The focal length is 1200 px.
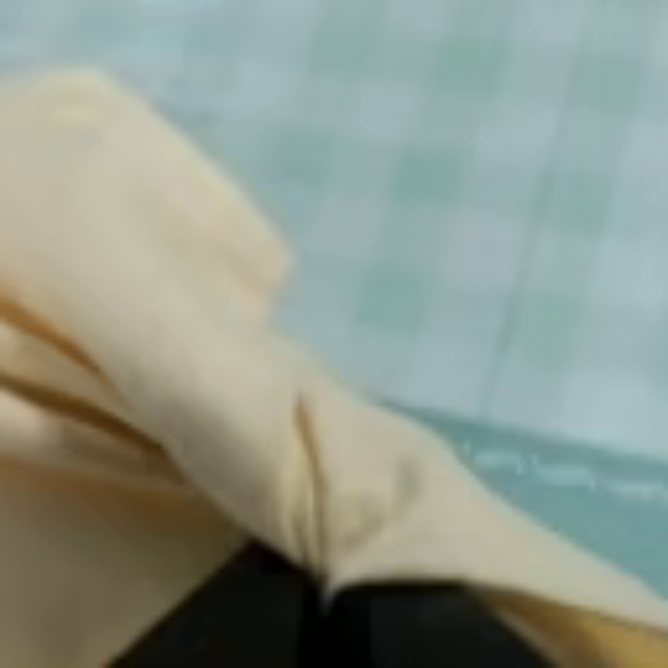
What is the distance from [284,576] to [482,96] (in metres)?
0.550

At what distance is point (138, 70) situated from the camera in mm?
730

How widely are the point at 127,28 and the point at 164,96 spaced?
60 millimetres

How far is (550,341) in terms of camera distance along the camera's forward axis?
617 mm

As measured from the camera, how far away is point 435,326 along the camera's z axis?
2.075 feet

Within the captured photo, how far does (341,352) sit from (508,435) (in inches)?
3.91

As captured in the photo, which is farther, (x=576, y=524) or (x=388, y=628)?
(x=576, y=524)

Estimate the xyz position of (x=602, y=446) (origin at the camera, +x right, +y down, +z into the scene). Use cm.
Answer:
(13.2, 5.5, 59.3)

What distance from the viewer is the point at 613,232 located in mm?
634

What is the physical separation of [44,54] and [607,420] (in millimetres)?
415

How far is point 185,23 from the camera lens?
73.7 centimetres

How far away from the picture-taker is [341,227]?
26.17 inches

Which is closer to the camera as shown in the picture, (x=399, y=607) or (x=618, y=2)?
(x=399, y=607)

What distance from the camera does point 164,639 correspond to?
14.0 cm

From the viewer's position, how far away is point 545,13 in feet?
2.279

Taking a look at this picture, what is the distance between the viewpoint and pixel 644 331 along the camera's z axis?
61.1cm

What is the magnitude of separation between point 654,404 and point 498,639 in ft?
1.557

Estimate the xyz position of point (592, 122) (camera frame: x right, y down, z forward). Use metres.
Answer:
(0.143, -0.117, 0.661)

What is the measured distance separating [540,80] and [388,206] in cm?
11.4

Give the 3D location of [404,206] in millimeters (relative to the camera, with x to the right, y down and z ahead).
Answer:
(39, -71, 662)

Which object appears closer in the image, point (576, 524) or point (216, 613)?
point (216, 613)
